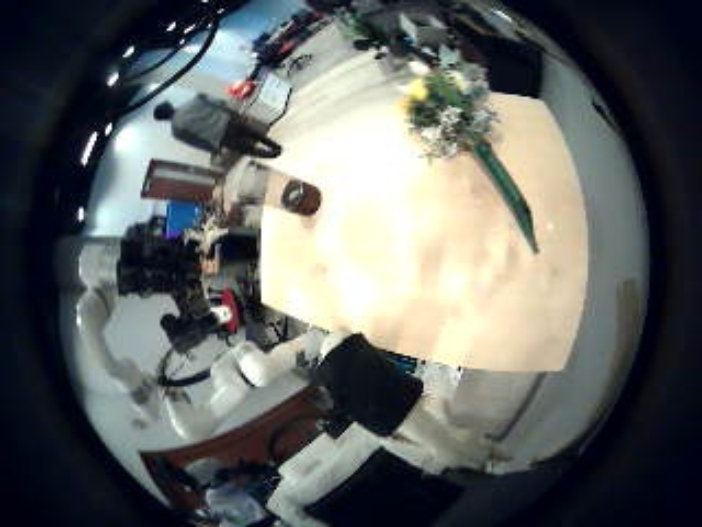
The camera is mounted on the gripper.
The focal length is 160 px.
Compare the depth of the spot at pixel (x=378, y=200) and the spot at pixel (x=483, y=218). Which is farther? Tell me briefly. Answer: The spot at pixel (x=378, y=200).
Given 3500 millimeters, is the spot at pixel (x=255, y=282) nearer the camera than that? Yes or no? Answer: yes
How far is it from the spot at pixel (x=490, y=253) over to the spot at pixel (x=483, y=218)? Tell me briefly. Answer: Straight line: 80 millimeters.
